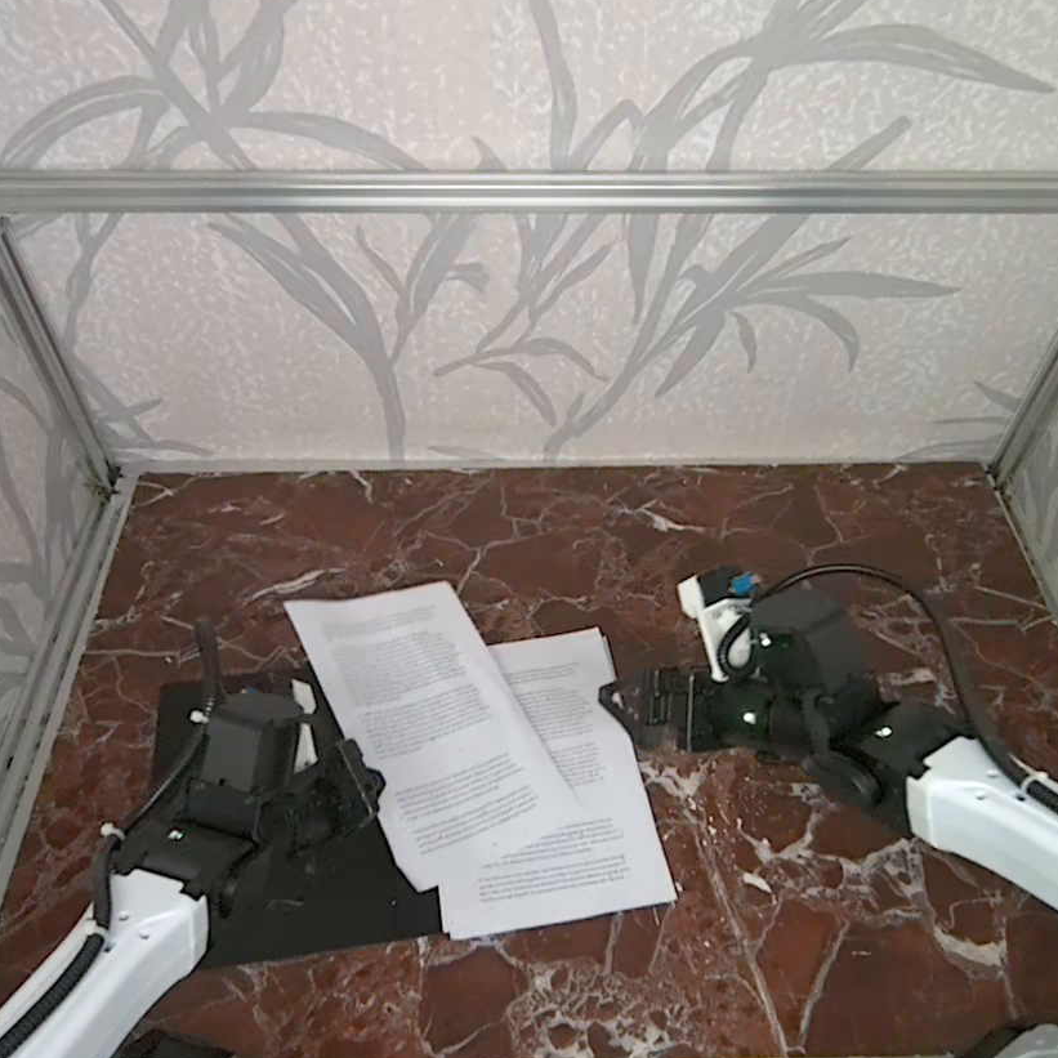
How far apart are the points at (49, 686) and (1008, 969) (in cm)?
100.9
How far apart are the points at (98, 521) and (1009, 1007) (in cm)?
114.9
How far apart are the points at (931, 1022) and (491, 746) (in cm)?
45.9
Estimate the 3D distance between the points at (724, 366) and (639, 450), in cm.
16.1
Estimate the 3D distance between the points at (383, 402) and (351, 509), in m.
0.142
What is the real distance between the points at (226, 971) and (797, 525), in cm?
80.7
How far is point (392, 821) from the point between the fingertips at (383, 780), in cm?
3.8
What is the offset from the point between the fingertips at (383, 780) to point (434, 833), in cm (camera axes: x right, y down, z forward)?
4.6, 5.1, 0.9
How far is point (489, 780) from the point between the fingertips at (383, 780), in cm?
11.8
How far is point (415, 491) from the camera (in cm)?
122.0
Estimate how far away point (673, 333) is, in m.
1.135
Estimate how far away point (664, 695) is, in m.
0.746
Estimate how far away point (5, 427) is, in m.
1.063
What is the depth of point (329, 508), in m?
1.199
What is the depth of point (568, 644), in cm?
107.6
